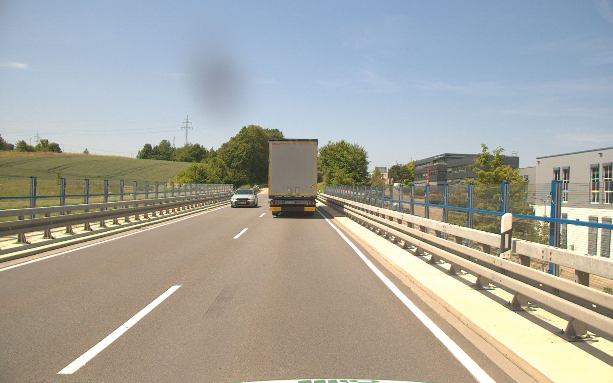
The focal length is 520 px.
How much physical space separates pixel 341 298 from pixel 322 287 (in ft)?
3.10

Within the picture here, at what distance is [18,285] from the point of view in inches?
327

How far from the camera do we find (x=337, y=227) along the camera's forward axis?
2093cm

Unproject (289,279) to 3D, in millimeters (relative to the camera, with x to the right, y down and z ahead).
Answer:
(-377, 1513, 8948)

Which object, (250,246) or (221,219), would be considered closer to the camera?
(250,246)

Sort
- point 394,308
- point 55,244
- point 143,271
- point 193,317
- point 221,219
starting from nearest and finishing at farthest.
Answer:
point 193,317 → point 394,308 → point 143,271 → point 55,244 → point 221,219

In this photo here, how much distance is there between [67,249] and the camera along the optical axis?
43.3 ft

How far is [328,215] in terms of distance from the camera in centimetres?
2933

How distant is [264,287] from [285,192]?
17.9 metres

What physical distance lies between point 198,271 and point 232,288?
5.77ft

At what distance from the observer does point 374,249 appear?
1349cm

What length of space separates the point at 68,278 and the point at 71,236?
6793 mm

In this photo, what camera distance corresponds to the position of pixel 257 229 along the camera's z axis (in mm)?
19368

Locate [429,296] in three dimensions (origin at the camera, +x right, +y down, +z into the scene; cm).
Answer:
(174, 152, 762)

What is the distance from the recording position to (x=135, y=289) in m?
8.01

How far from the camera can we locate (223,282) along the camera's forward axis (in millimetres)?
8689

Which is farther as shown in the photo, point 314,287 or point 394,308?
point 314,287

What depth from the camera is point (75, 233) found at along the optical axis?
15.5 m

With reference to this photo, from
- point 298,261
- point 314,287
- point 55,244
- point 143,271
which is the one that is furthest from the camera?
point 55,244

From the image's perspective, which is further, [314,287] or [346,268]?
[346,268]

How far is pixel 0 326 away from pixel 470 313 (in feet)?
17.9

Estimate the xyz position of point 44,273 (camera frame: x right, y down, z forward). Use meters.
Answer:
(-4.98, 1.50, 9.62)

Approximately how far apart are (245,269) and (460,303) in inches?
182
